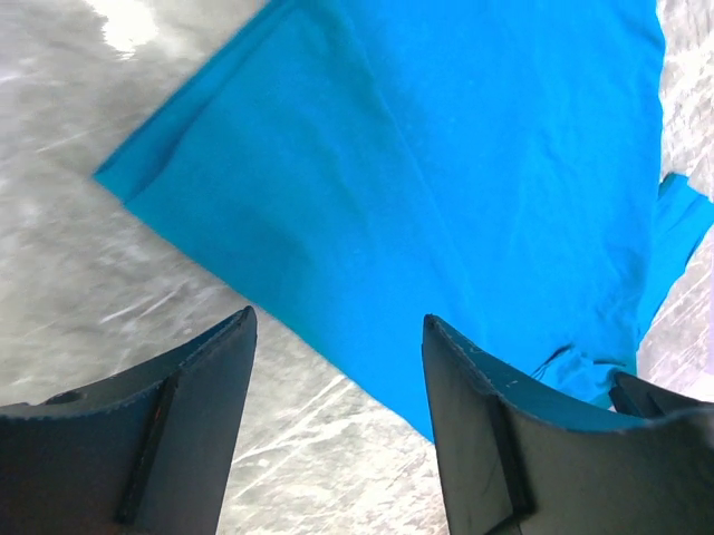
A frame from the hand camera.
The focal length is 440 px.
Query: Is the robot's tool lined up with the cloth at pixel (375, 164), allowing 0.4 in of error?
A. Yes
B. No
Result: B. No
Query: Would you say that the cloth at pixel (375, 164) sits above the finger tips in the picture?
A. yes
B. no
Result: A. yes
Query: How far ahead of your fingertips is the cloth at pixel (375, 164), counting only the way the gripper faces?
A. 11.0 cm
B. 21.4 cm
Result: A. 11.0 cm
